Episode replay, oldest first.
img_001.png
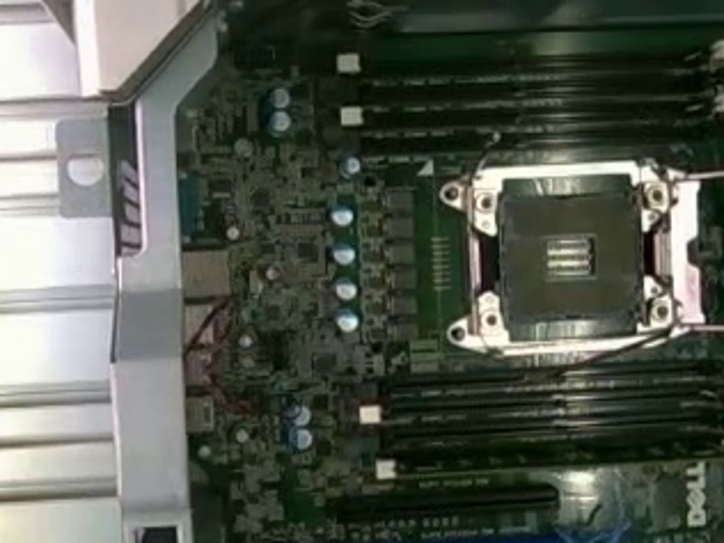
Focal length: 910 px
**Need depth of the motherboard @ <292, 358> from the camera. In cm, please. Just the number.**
35.8

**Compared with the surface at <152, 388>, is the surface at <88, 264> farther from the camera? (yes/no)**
yes

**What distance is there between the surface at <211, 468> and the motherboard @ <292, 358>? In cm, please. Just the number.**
5.4

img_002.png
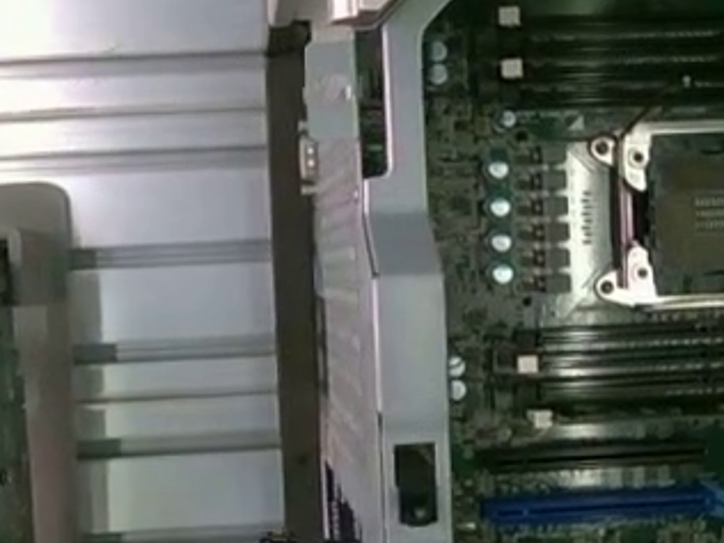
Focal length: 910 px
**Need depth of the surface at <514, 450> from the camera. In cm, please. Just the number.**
36.9

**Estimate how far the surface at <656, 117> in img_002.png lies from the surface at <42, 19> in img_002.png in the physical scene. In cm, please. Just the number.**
25.3

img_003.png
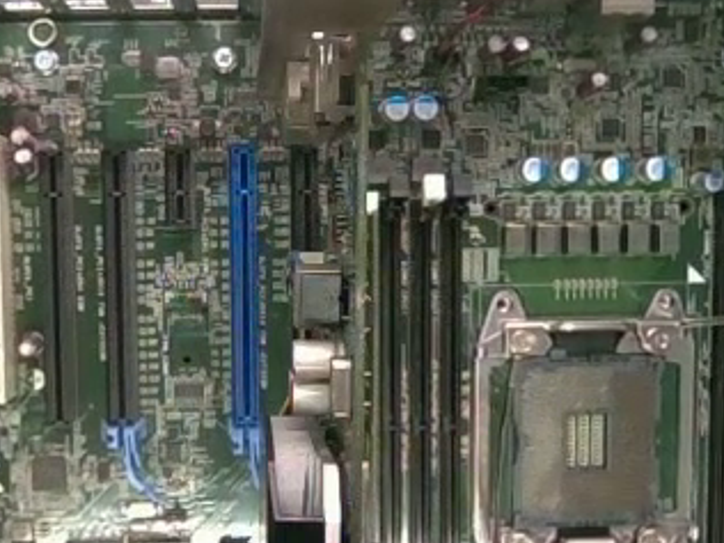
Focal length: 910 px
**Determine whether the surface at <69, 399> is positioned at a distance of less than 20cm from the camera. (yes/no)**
no

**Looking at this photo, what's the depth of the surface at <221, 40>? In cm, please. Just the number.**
29.7

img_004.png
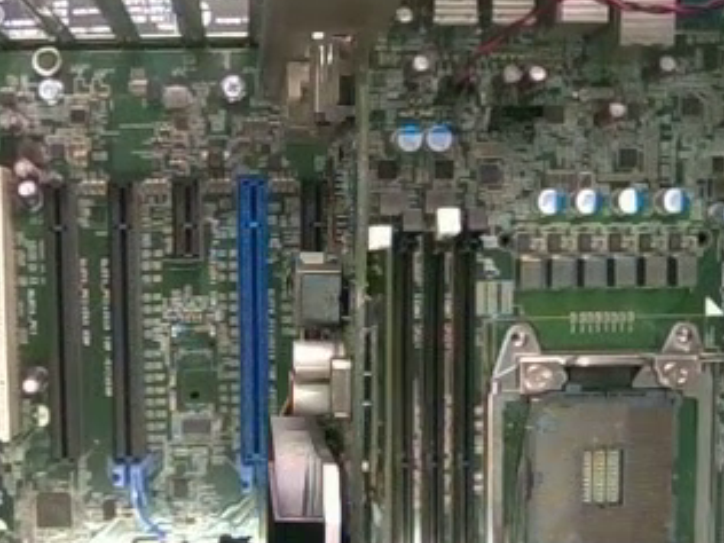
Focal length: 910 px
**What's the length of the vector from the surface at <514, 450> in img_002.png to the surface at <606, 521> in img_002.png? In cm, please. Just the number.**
4.9

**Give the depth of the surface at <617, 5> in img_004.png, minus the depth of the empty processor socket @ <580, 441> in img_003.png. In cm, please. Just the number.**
-4.2

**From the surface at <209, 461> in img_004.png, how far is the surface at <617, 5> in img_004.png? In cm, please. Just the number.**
18.8

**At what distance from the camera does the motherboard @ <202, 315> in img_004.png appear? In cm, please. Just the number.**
29.1

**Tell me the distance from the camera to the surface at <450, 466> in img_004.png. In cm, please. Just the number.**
30.4

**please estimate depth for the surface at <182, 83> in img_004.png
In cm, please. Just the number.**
28.8

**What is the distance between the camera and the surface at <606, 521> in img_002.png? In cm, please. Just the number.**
37.7

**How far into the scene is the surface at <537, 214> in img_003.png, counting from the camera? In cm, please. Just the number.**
31.1

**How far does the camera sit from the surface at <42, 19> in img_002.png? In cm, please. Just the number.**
36.4

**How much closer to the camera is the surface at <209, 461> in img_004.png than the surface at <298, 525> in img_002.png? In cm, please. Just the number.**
7.0

